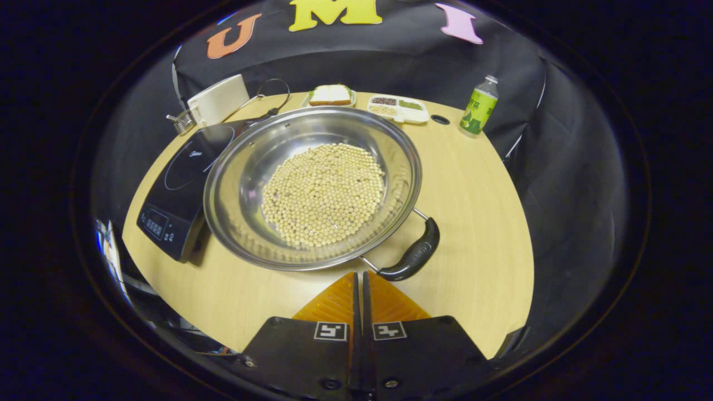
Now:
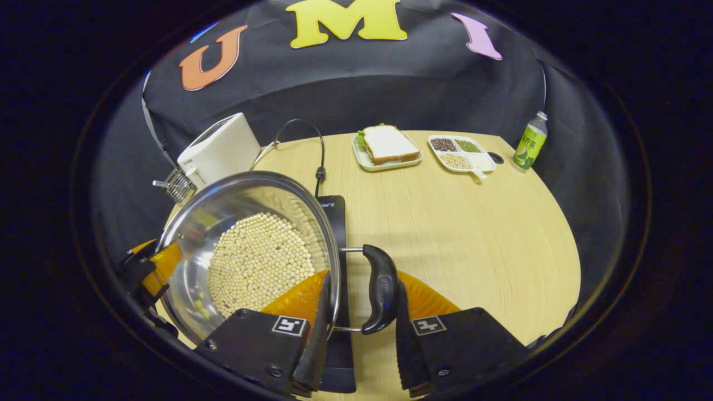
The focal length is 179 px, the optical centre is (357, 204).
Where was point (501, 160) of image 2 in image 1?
[447, 122]
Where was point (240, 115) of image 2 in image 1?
[239, 75]
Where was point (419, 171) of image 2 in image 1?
hidden
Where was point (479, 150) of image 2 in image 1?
[421, 109]
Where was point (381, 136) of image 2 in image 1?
[328, 90]
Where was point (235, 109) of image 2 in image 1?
[239, 72]
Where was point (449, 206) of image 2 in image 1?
hidden
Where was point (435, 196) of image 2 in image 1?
hidden
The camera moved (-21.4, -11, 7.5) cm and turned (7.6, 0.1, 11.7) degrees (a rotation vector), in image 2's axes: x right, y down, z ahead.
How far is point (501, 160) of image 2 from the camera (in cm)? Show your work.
Same point in image 1: (447, 122)
Lens distortion: too large to triangulate
Depth by eye ≈ 37.3 cm
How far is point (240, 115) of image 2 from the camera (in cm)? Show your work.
Same point in image 1: (239, 75)
Lens distortion: too large to triangulate
Depth by eye ≈ 34.3 cm
